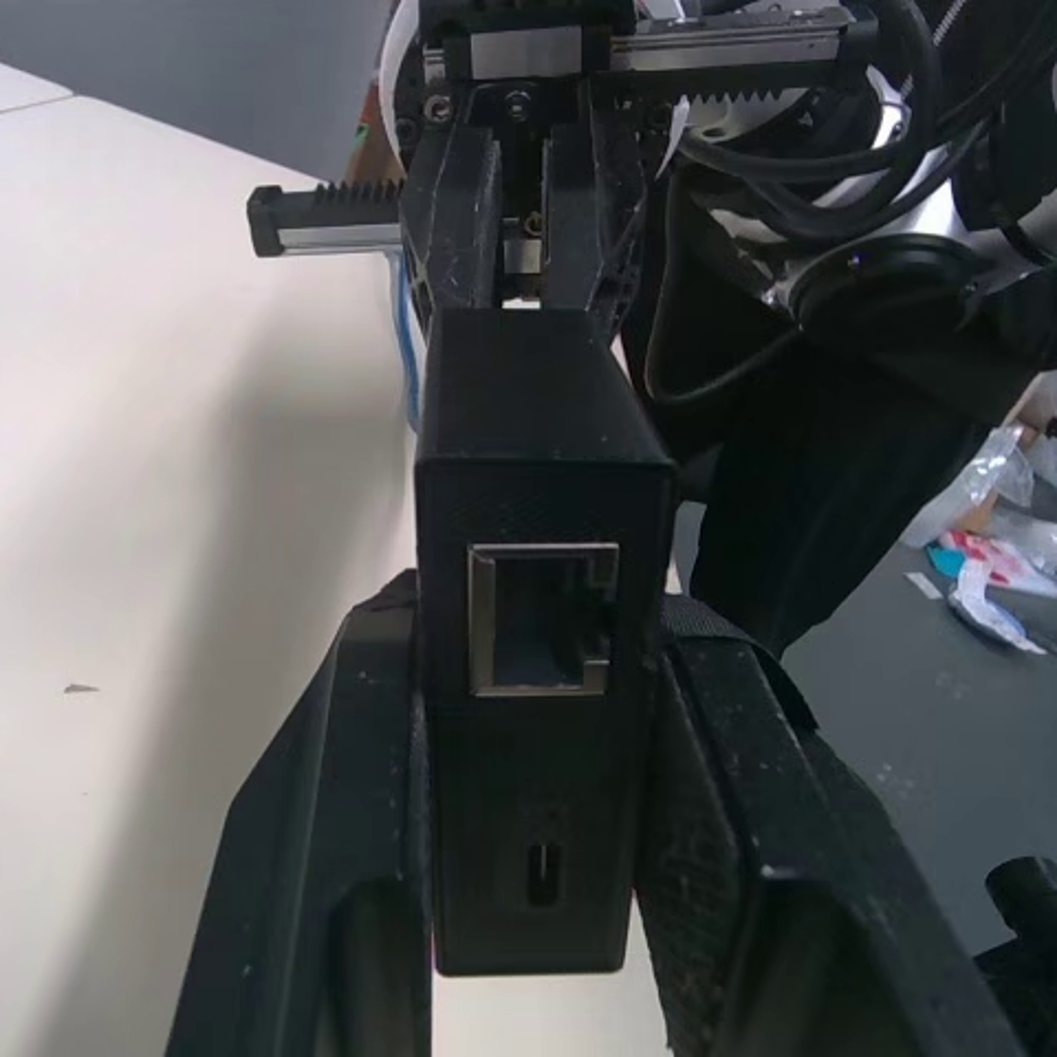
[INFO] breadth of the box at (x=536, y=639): 19mm
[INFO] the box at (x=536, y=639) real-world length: 67mm
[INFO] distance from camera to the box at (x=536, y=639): 69mm
